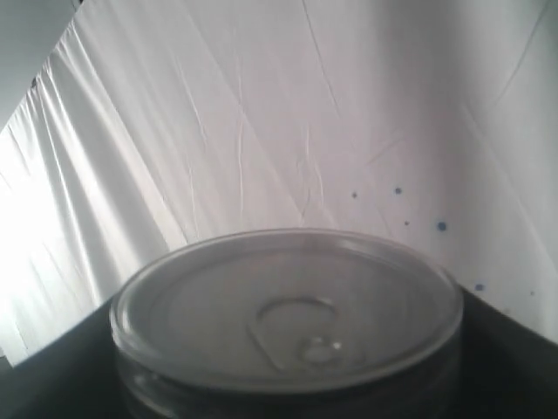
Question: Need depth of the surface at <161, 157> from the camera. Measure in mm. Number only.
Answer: 700

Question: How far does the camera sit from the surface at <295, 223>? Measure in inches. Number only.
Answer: 22.9

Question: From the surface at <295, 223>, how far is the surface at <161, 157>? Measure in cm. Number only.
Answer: 26.2

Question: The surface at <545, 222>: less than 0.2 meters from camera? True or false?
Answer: False.

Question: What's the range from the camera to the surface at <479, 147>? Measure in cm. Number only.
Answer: 42.2

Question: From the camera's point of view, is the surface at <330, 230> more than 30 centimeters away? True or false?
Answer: True.

